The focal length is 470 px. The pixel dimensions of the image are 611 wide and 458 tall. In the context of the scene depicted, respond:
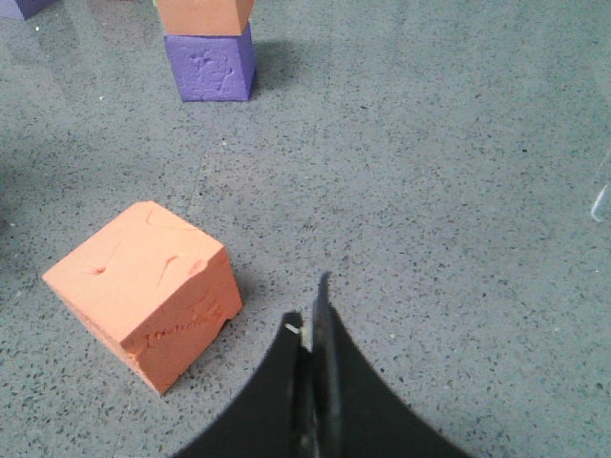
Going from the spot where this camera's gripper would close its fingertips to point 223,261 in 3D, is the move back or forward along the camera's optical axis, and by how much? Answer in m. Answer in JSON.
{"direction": "forward", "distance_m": 0.115}

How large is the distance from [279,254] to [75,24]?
0.401m

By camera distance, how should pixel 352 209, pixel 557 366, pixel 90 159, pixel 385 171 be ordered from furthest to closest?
pixel 90 159
pixel 385 171
pixel 352 209
pixel 557 366

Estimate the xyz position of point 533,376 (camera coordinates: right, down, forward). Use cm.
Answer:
(11.4, 7.9, 23.5)

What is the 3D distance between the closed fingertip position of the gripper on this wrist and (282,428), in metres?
0.049

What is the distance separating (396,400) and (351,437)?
0.013 meters

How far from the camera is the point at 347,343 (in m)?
0.094

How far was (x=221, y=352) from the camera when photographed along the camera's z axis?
0.254 m

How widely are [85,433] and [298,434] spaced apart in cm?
20.3

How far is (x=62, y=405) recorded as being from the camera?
24.1cm

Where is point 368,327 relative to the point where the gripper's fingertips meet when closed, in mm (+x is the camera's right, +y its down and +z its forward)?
(33, 28, 142)

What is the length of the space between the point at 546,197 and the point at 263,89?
0.798ft

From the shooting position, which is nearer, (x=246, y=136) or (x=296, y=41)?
(x=246, y=136)

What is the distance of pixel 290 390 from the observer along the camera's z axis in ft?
0.259

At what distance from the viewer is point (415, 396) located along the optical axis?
23.3 centimetres

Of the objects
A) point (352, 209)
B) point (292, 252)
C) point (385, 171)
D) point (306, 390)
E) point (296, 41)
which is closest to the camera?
point (306, 390)

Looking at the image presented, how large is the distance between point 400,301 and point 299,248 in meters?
0.070

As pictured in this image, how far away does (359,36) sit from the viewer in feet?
1.530

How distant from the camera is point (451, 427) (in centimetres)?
22.2

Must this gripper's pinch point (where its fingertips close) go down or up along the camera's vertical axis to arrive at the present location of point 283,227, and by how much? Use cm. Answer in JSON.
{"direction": "up", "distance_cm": 2.6}

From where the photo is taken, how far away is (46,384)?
0.249 meters

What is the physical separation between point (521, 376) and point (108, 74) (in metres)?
0.420

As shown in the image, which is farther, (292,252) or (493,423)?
(292,252)

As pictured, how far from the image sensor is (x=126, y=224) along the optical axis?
0.239 m

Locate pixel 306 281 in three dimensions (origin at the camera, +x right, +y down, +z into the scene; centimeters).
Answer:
(0.3, 3.8, 28.0)

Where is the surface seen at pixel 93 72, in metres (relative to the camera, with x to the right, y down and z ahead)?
(-0.199, -0.138, 0.451)

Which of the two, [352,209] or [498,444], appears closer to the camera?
[498,444]
